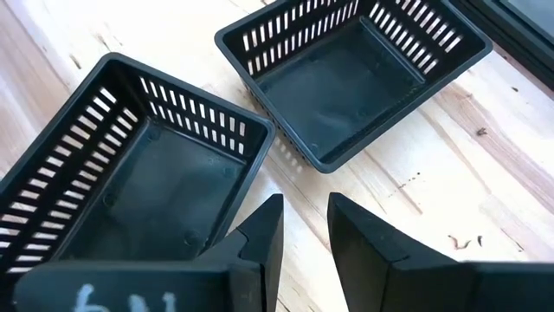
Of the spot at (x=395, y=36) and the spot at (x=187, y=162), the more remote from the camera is the spot at (x=395, y=36).
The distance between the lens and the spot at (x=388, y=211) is 8.5 inches.
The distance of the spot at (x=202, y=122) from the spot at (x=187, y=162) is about 1.5 inches.
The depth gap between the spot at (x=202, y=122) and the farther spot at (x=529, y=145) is 1.8 inches.
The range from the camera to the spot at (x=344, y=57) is 10.0 inches.
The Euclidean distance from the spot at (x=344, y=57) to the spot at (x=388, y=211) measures 5.5 inches.
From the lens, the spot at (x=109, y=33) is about 9.6 inches away.
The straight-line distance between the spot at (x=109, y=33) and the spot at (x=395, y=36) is 10.0 inches.
